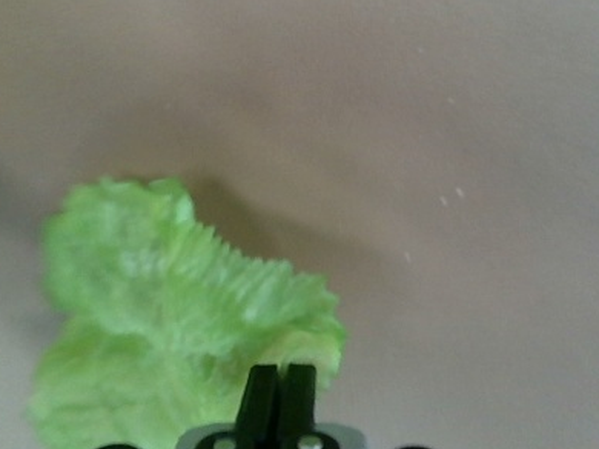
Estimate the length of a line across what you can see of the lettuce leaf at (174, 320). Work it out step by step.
Actual size ≈ 8.3 cm
Edges: (67, 318), (342, 325)
Size in pixels = √((342 - 67)² + (325 - 318)²) = 275 px
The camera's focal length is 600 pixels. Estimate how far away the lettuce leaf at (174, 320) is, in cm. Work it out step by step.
Distance from the camera = focal length × actual size / size in pixels = 600 × 8.3 / 275 = 18.1 cm
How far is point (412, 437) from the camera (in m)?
0.22
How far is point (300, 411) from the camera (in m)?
0.13
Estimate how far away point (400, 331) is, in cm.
19.5
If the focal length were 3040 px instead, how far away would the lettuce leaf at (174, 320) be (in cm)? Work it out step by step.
Distance from the camera = focal length × actual size / size in pixels = 3040 × 8.3 / 275 = 91.8 cm
